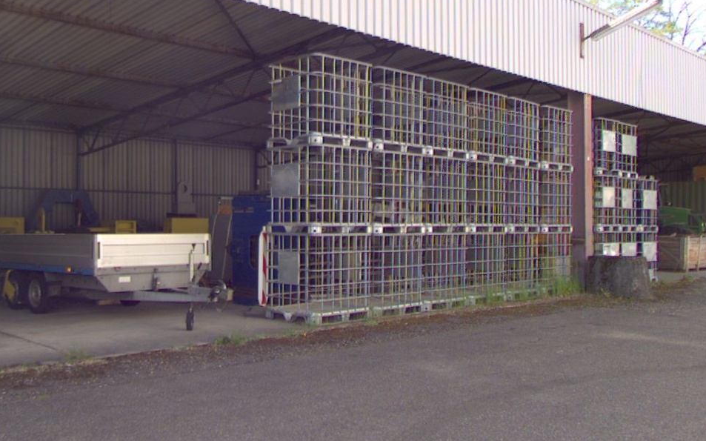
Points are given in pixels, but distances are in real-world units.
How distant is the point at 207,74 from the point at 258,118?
574 centimetres

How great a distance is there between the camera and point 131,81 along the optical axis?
58.7 ft

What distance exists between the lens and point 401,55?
18115mm

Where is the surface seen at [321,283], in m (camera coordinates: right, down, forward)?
(-0.53, 0.94, 11.63)

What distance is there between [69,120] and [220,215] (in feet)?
32.6

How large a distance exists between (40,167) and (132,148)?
3350 millimetres

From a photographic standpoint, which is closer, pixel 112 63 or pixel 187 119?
pixel 112 63

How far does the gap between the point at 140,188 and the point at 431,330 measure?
54.0 feet

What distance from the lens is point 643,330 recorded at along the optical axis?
10.3m

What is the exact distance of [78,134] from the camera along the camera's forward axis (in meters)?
21.9

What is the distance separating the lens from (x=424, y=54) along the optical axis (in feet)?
59.9

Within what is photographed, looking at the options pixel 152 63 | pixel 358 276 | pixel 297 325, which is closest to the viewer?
pixel 297 325

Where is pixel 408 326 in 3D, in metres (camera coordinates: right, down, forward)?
(0.69, 1.34, 9.93)

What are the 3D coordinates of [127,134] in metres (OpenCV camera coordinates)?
(-7.44, -2.73, 23.46)

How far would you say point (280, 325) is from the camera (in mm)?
9254

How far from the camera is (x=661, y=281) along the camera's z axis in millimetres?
17851

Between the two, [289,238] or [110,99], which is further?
[110,99]

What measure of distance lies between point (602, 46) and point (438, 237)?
20.3 ft

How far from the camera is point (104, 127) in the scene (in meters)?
22.7

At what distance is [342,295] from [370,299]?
4.75ft

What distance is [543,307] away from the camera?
1262cm

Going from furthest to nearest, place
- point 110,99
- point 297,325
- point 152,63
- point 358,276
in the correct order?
point 110,99
point 152,63
point 358,276
point 297,325
